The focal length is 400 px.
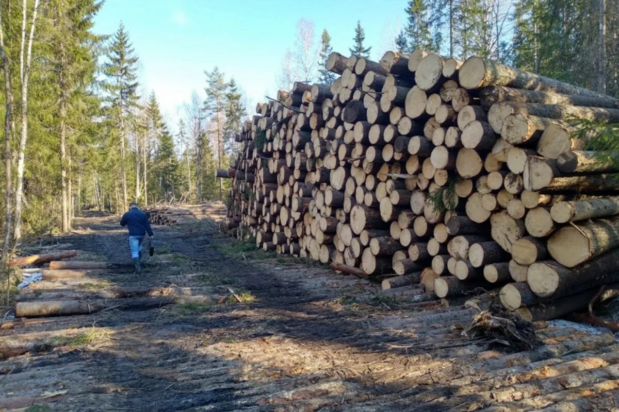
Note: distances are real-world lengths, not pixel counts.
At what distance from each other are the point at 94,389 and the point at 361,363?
99.9 inches

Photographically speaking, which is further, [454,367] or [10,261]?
[10,261]

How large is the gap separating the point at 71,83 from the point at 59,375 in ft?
62.0

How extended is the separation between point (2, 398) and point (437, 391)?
3739 mm

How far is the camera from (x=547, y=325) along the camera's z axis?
197 inches

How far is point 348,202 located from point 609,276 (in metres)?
4.65

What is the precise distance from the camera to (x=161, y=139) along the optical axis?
44656 mm

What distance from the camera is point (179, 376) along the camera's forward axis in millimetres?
3914

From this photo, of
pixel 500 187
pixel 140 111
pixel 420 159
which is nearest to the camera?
pixel 500 187

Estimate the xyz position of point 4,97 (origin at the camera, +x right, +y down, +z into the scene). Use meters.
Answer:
(-11.46, -4.10, 15.04)

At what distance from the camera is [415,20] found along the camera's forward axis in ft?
95.8

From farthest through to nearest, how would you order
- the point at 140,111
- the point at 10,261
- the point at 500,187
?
the point at 140,111 → the point at 10,261 → the point at 500,187

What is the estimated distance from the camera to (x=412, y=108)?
7.08 meters

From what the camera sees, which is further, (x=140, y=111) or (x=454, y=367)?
(x=140, y=111)

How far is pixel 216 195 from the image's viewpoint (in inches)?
1731

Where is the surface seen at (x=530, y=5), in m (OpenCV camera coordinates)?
(11.23, -10.23, 20.39)

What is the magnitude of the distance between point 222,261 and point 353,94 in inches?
221

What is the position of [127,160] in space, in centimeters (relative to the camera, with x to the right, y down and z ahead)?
(-1727, -429, 3803)

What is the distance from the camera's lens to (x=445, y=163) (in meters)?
6.36

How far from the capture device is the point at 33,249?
1306cm

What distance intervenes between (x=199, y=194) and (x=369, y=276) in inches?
1346

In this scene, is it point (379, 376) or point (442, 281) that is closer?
point (379, 376)

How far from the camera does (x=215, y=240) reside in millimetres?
15742
